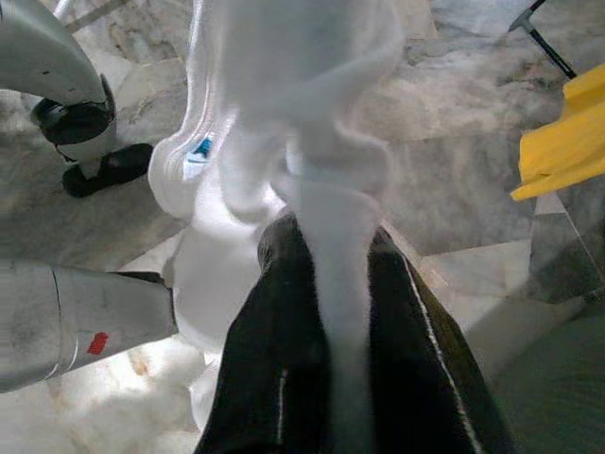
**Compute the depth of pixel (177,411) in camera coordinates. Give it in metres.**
about 0.727 metres

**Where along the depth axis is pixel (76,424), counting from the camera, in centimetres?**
about 69.9 centimetres

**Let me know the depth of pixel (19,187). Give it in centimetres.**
about 77.8 centimetres

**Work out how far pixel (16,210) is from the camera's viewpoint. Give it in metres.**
about 0.766 metres

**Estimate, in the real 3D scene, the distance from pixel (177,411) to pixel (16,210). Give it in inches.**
about 20.1 inches

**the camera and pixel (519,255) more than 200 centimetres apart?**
no

